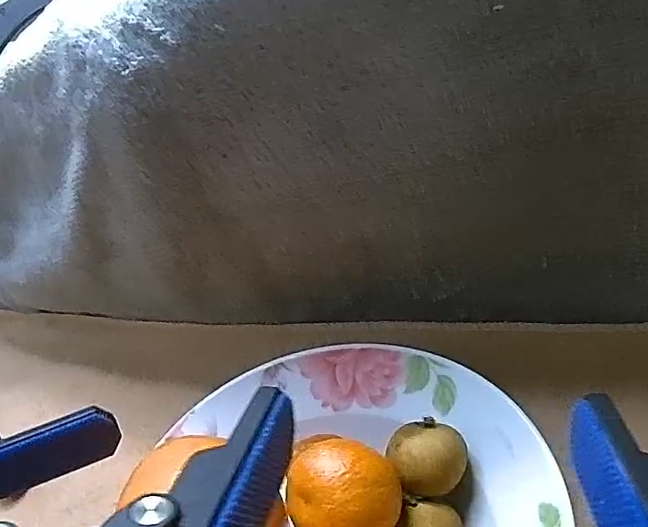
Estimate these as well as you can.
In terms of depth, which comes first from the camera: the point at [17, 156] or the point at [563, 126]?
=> The point at [563, 126].
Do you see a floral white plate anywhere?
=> Yep.
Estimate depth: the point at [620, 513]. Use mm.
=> 78 millimeters.
